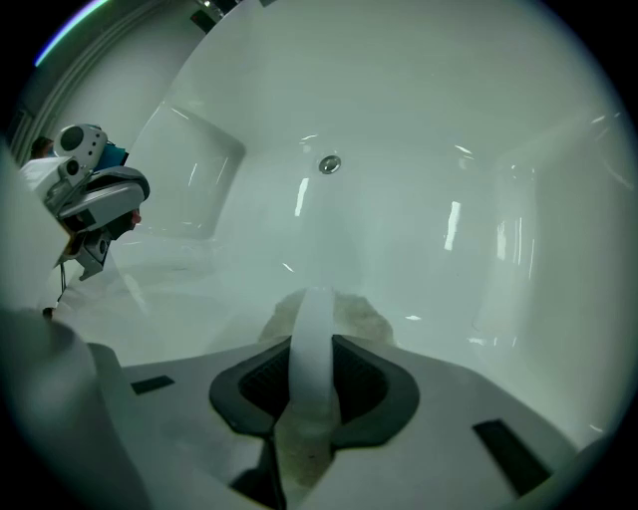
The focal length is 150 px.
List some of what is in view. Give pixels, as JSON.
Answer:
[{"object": "cloth", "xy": [371, 318]}]

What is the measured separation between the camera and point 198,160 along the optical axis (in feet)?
1.627

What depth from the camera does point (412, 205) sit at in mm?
282

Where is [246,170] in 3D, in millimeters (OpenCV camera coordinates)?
(-305, -367, 524)

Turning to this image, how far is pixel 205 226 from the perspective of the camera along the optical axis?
56.0cm

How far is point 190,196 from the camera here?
0.518 m

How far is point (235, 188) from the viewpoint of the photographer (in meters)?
0.539

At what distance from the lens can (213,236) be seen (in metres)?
0.561

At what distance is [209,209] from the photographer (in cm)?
56.2

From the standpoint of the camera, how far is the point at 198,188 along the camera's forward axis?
0.530 m
